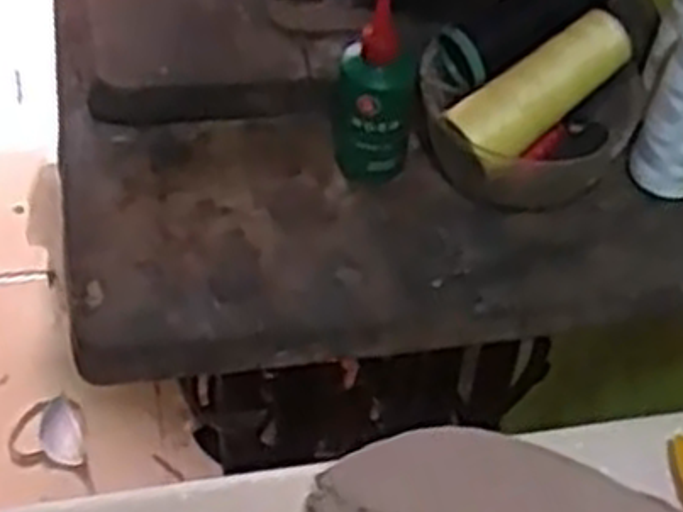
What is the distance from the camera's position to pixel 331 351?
64.1 cm

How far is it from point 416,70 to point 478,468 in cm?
23.8

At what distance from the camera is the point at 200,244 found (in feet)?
2.19

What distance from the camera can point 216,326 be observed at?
632mm

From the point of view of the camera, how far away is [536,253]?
0.68 m

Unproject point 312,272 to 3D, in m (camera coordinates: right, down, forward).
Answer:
(-0.015, 0.009, 0.657)

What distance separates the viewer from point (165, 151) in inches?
27.88

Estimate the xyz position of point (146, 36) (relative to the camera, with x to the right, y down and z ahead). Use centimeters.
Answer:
(-11.5, -12.9, 73.8)

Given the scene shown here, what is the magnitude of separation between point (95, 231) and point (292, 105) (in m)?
0.14

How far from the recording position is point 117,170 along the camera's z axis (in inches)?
27.12

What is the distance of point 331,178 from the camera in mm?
698

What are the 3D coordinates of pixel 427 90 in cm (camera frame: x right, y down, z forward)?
(4.8, -9.0, 67.7)

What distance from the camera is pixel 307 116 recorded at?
72.6 centimetres

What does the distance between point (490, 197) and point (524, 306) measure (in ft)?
0.22

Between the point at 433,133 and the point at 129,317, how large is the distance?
192mm

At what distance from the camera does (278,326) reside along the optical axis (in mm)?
638
